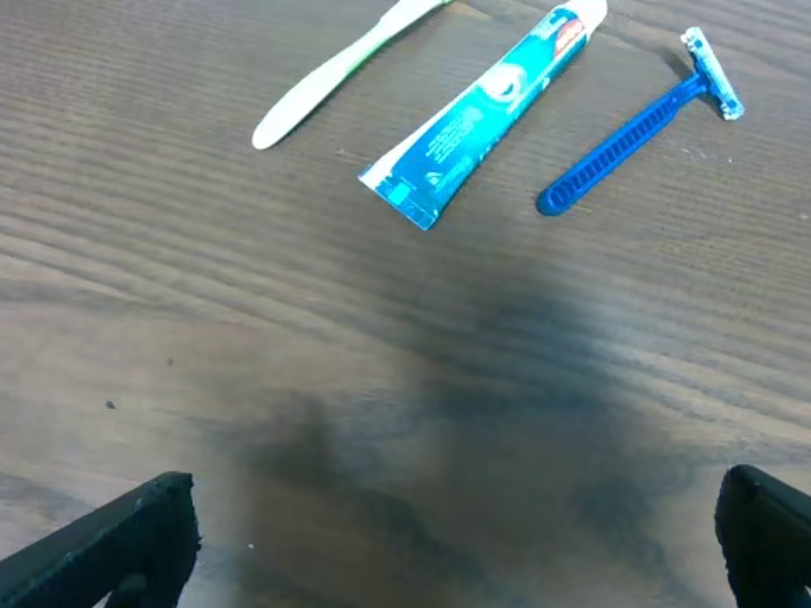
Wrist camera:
(1) If the photo were cut vertically halfway between the blue razor @ column 707, row 81 and the toothpaste tube @ column 418, row 176, would the toothpaste tube @ column 418, row 176 be on the right or left piece?
Solution: left
(2) True or false: from the camera, it is false that the blue razor @ column 707, row 81 is right of the toothpaste tube @ column 418, row 176?
Solution: false
